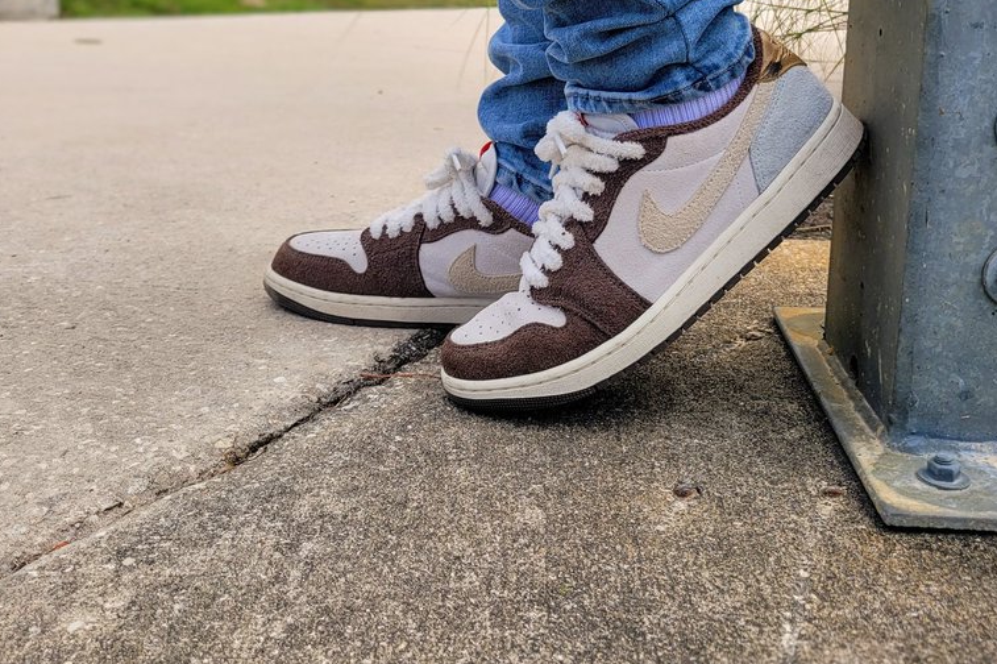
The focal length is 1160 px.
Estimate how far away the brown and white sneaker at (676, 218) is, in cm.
90.6
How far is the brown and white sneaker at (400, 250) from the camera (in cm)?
111.2
